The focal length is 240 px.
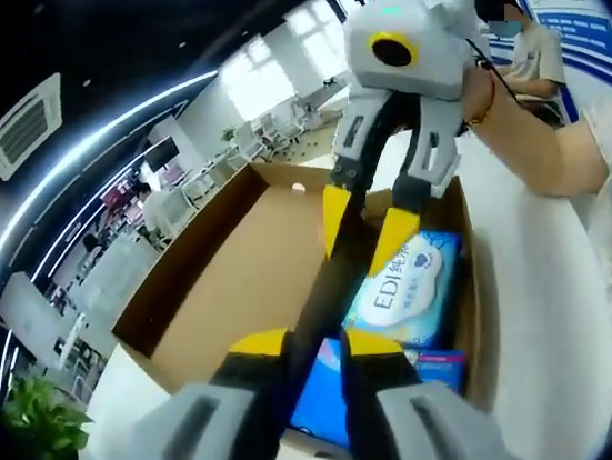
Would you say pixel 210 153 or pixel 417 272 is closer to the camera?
pixel 417 272

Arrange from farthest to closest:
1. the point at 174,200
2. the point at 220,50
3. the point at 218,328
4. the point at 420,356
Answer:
1. the point at 220,50
2. the point at 174,200
3. the point at 218,328
4. the point at 420,356

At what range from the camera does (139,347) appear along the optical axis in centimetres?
18.1

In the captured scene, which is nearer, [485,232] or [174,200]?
[485,232]

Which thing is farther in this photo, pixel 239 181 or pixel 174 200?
pixel 174 200

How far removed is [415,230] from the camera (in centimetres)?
13.4

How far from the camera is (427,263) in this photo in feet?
0.684

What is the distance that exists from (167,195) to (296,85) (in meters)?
3.421

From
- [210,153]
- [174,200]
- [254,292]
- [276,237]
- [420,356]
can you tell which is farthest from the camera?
[210,153]

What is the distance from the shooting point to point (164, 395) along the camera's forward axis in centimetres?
31.0

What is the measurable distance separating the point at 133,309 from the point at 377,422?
0.823 feet

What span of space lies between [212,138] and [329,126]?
315.1 cm

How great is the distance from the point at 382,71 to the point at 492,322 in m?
0.249

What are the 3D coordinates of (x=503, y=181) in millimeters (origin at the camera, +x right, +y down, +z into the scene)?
(329, -81, 279)

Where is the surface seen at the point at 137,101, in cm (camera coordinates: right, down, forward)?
(-290.6, -218.1, 275.2)

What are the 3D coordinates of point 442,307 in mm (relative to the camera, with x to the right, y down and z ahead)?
(122, 70, 175)

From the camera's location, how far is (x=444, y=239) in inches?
8.58

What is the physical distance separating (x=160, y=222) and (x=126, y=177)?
3.388 feet

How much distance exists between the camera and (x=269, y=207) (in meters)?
0.330

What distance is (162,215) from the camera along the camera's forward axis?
2.245m

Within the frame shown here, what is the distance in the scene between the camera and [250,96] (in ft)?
14.746

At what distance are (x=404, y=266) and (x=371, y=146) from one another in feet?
0.431

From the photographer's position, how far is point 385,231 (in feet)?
0.456
